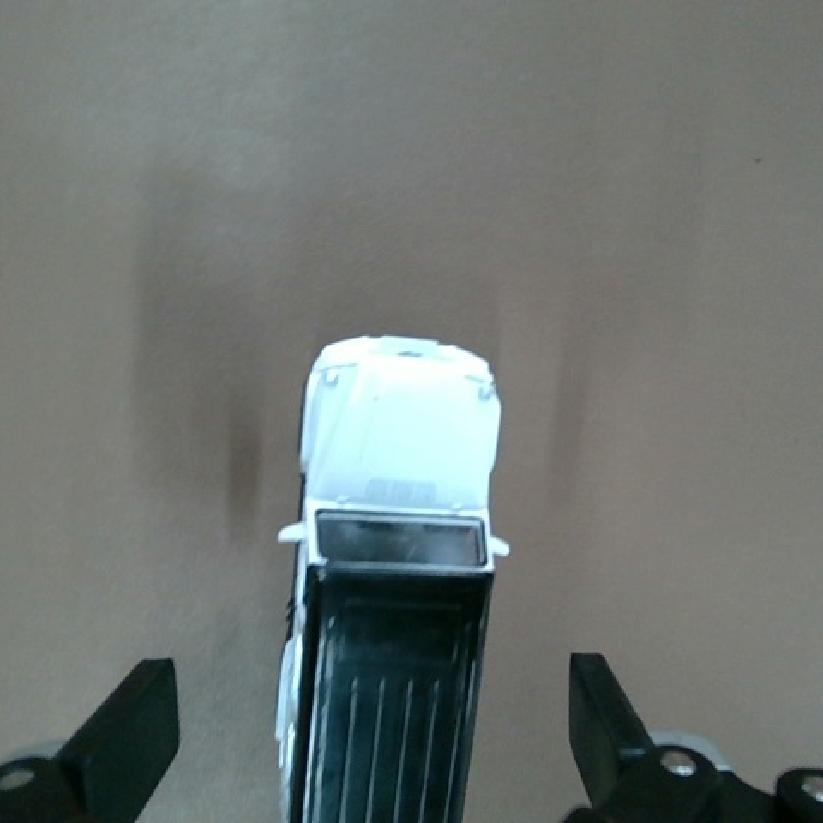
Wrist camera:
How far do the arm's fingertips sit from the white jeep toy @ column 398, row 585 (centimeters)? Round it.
3 cm from the fingertips.
